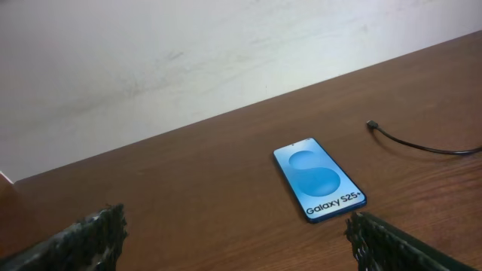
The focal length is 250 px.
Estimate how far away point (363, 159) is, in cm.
35.2
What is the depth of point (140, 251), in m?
0.323
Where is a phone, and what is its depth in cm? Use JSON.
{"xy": [328, 195], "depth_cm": 30.5}
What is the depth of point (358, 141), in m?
0.392
